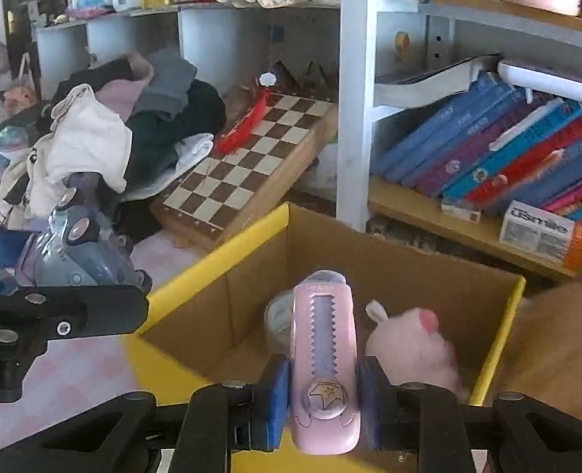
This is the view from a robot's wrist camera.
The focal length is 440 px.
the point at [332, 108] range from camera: 0.624 m
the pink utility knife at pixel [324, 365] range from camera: 0.137 m
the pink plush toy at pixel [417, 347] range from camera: 0.334 m
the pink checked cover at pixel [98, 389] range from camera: 0.384 m
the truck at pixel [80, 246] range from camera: 0.156 m
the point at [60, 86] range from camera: 0.666 m
